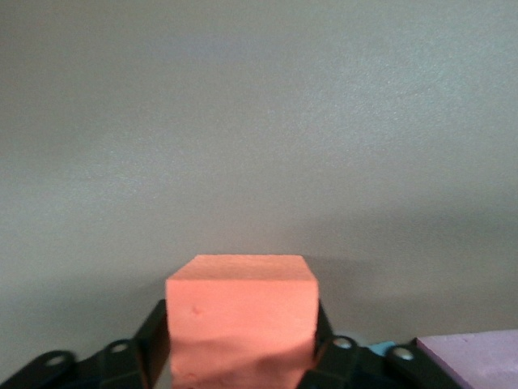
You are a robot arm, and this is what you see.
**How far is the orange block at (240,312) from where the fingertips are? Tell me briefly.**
Measured from the fingertips, the orange block at (240,312) is 3.7 centimetres away.

